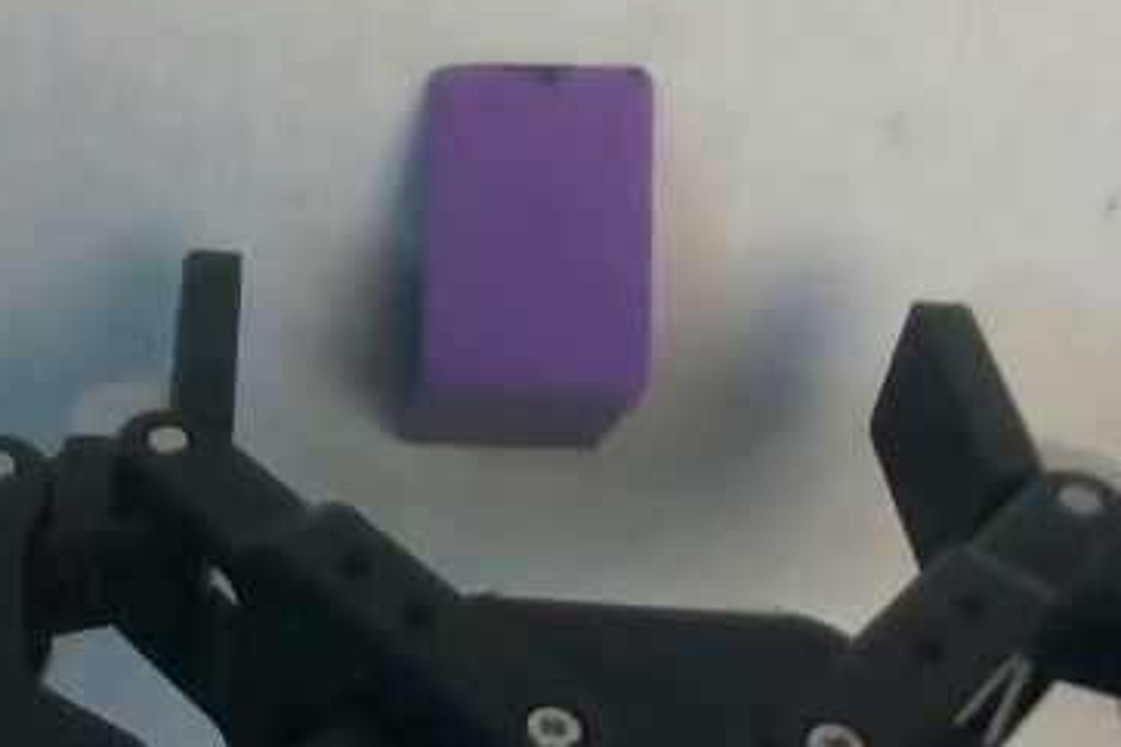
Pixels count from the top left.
Prompt: Grasp planning: width of the block? Give it in millimetres.
Response: 28 millimetres

